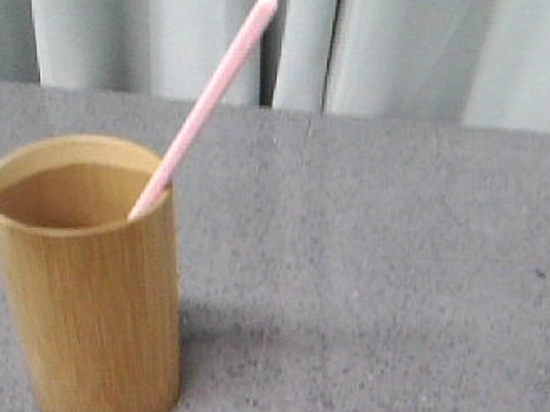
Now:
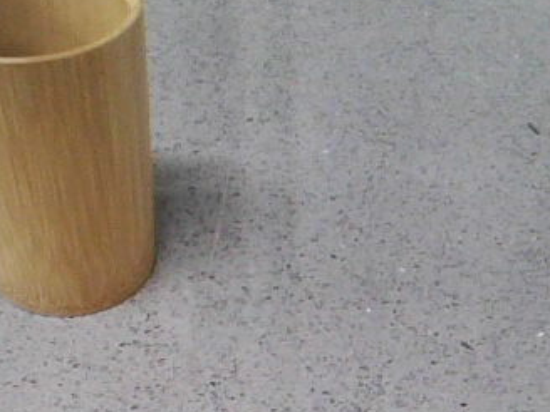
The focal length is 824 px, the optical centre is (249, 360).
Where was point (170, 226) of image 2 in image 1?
[218, 359]
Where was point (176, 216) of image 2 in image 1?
[224, 351]
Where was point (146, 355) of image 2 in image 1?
out of view
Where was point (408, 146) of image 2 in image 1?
[428, 289]
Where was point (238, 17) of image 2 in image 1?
[278, 178]
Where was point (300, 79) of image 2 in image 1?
[332, 231]
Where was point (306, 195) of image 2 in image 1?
[337, 332]
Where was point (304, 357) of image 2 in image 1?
out of view
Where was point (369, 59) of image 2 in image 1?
[393, 213]
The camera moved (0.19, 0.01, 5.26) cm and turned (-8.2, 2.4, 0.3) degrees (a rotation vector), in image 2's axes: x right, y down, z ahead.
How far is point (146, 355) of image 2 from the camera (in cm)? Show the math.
Match in image 1: out of view, so can't triangulate
Estimated depth ~ 36.0 cm
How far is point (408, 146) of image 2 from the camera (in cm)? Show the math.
Match in image 1: (428, 289)
Lens distortion: small
Corrected for the turn = (428, 289) rotated by (8.2, -2.4, -0.3) degrees = (395, 168)
Disparity in y = 168 - 146 = 22 px
Pixels from centre = 168 - 360 = -192 px
Depth = (focal length * move down - pixels from centre * move ahead) / disparity = (824 * 0.01 - (-192) * 5.26) / 22 = (8.24 - (-1009.92)) / 22 = 1018.16 / 22 = 46.3 cm
